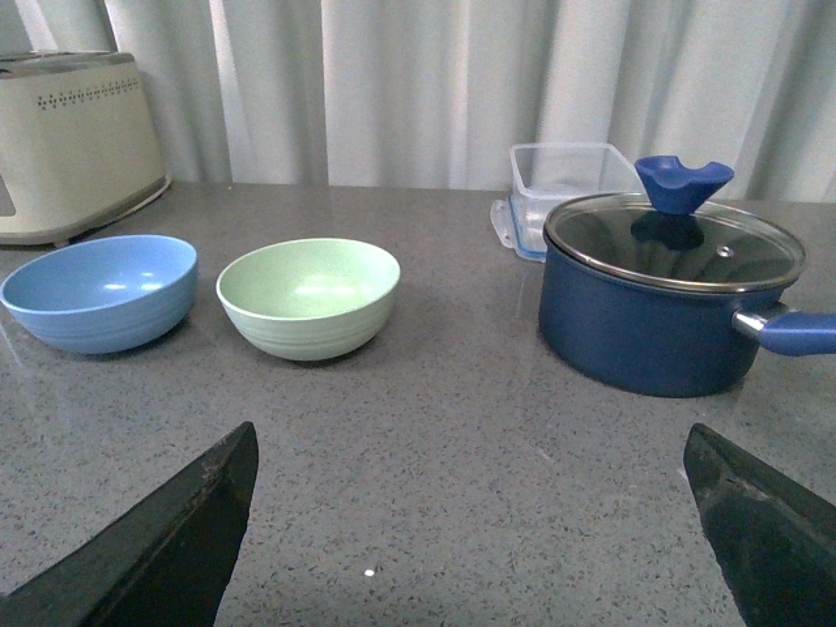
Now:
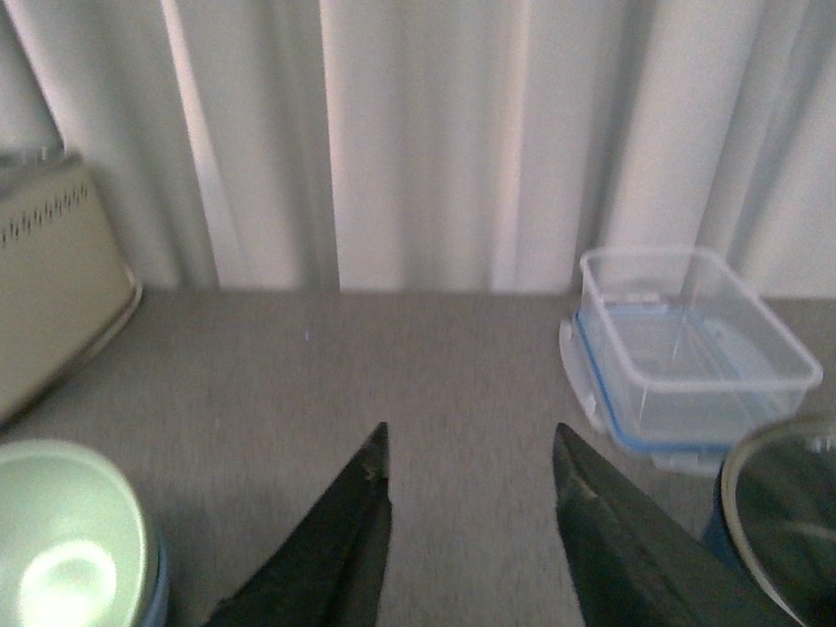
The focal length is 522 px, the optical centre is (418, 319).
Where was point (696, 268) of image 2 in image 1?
[604, 165]
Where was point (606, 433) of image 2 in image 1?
[513, 248]
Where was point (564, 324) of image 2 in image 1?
[497, 201]
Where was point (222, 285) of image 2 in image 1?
[235, 181]
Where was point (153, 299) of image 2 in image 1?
[179, 186]
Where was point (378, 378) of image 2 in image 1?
[350, 227]
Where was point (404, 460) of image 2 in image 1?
hidden
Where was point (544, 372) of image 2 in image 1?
[477, 226]
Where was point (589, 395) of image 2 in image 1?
[504, 230]
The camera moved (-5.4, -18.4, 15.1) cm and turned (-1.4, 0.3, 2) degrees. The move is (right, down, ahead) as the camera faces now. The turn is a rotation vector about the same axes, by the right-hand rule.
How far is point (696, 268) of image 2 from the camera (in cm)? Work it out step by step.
Match in image 1: (604, 165)
Lens distortion: small
With the camera's turn undone = (604, 165) rotated by (1.4, -0.3, -2) degrees = (597, 145)
Disparity in y = 145 - 268 = -123 px
Pixels from centre = 145 - 319 = -174 px
Depth = (focal length * move down - pixels from centre * move ahead) / disparity = (522 * (-18.4) - (-174) * 15.1) / (-123) = (-9604.8 - (-2627.4)) / (-123) = -6977.4 / (-123) = 56.7 cm
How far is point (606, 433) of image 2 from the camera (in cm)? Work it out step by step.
Match in image 1: (513, 248)
Lens distortion: small
With the camera's turn undone = (513, 248) rotated by (1.4, -0.3, -2) degrees = (508, 232)
Disparity in y = 232 - 433 = -201 px
Pixels from centre = 232 - 319 = -87 px
Depth = (focal length * move down - pixels from centre * move ahead) / disparity = (522 * (-18.4) - (-87) * 15.1) / (-201) = (-9604.8 - (-1313.7)) / (-201) = -8291.1 / (-201) = 41.2 cm
